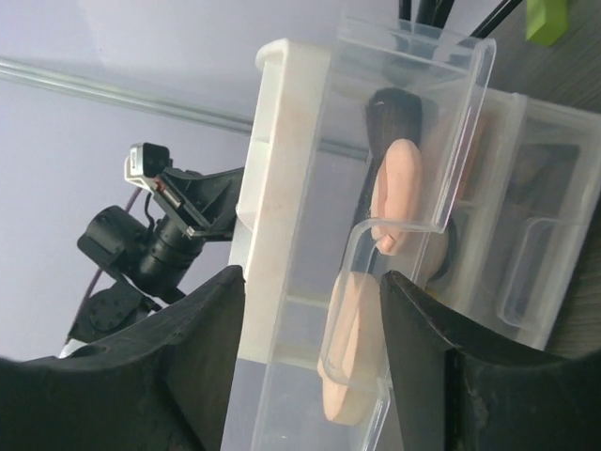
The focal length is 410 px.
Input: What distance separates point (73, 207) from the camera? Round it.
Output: Roughly 79 cm.
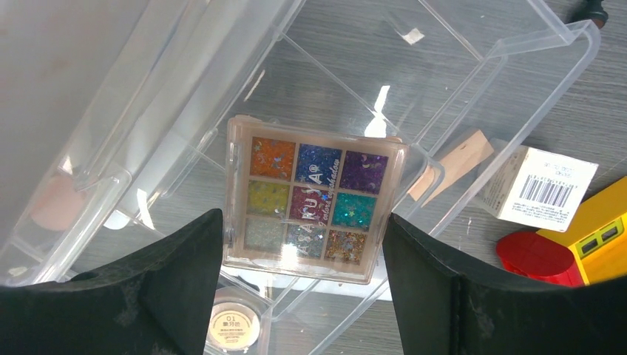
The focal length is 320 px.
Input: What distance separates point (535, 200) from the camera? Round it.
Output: Roughly 24 cm.
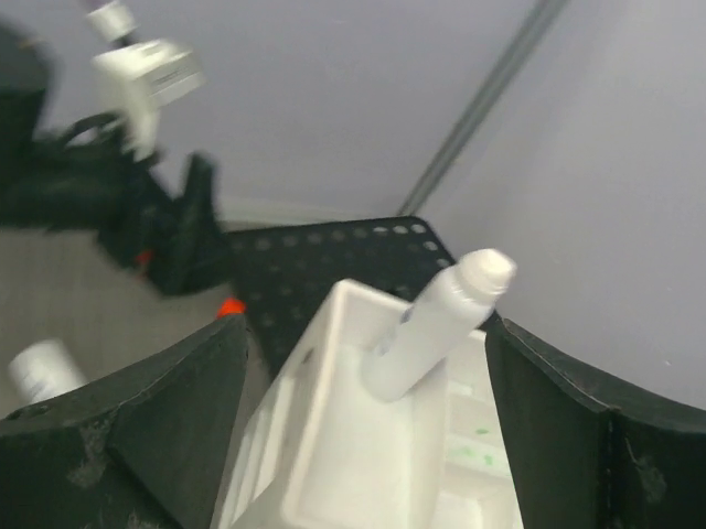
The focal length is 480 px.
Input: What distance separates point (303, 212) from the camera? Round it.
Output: Roughly 88 cm.
